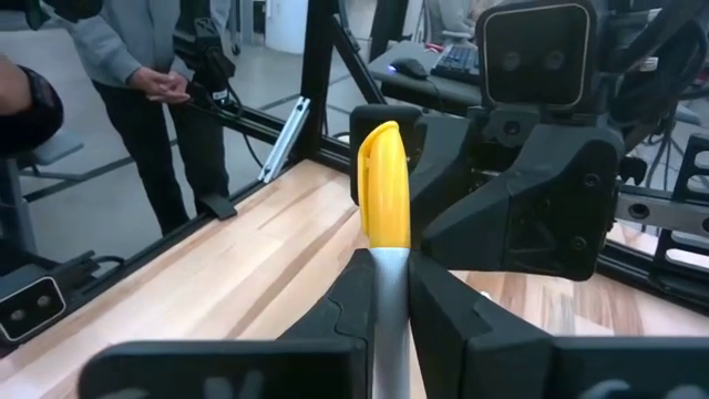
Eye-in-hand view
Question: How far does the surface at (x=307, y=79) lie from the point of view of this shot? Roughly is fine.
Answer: Depth: 57 cm.

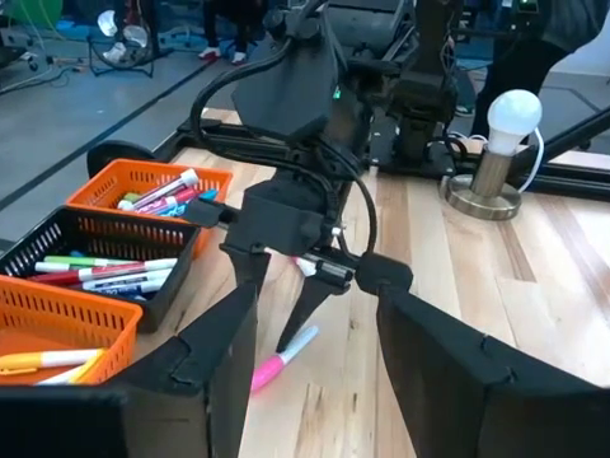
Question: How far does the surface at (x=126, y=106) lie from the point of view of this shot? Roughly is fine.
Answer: Depth: 317 cm.

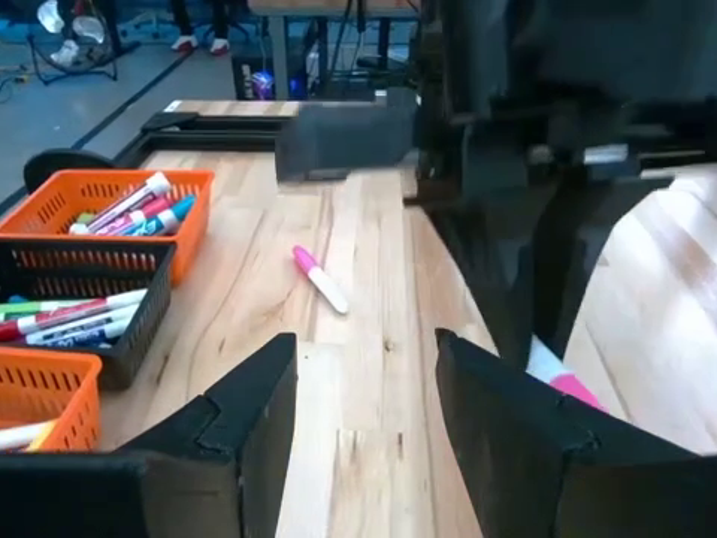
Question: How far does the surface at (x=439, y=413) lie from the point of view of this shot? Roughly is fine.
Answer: Depth: 30 cm.

